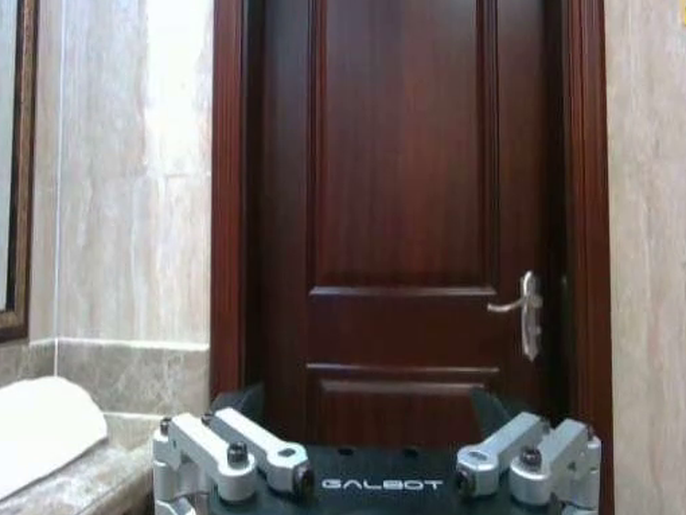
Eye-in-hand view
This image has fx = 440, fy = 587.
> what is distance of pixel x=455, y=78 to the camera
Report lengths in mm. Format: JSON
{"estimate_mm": 1014}
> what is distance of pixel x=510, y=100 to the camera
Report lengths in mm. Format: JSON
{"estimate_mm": 996}
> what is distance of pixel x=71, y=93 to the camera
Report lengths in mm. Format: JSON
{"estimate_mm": 1035}
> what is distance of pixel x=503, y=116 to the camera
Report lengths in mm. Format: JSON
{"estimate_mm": 997}
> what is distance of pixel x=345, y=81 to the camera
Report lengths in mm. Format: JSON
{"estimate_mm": 1046}
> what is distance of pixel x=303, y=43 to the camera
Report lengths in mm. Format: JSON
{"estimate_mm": 1060}
